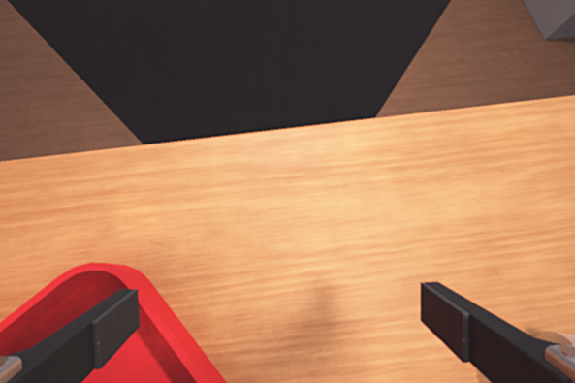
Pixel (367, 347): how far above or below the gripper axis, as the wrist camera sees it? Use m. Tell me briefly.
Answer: Nudge it 0.059 m down.
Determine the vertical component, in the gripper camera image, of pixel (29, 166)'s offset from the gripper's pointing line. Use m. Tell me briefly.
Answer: Around 0.057 m up, I think.
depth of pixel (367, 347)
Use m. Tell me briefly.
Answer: About 0.176 m from the camera.
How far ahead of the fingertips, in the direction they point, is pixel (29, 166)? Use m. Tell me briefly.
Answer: Close to 0.107 m.
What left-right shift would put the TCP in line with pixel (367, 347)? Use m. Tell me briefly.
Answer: 0.057 m to the right, approximately.
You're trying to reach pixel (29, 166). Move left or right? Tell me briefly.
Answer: From what I can see, left.
